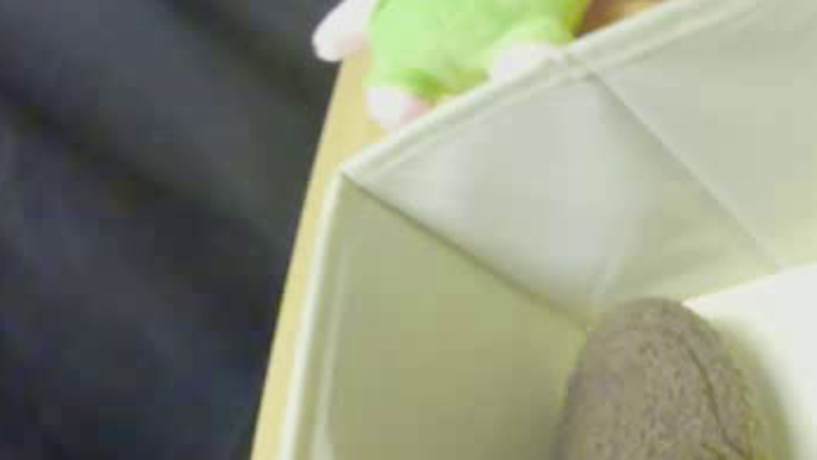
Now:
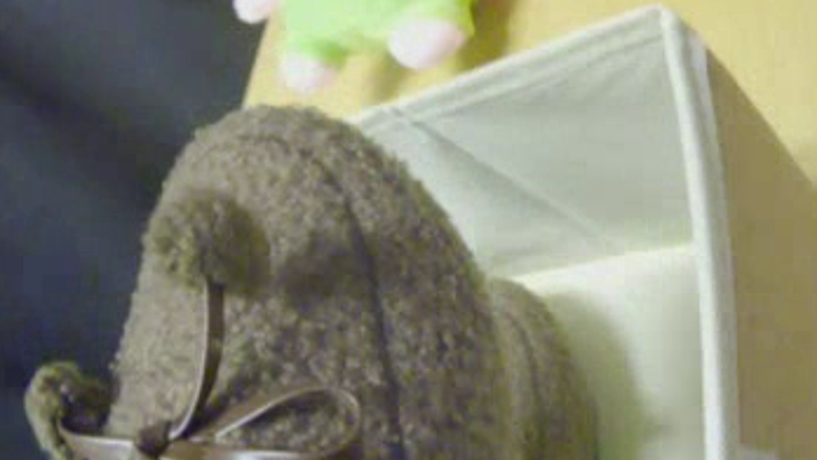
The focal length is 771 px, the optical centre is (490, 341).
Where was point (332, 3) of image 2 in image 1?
[425, 29]
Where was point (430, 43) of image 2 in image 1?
[535, 66]
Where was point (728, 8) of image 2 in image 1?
out of view
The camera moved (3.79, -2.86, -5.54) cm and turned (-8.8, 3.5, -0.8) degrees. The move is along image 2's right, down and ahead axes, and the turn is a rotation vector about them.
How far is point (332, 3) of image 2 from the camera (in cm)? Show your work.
Match in image 1: (425, 29)
Lens distortion: too large to triangulate
Depth by eye ≈ 41.6 cm
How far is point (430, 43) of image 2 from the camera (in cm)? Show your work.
Match in image 1: (535, 66)
Lens distortion: too large to triangulate
Depth by eye ≈ 41.1 cm
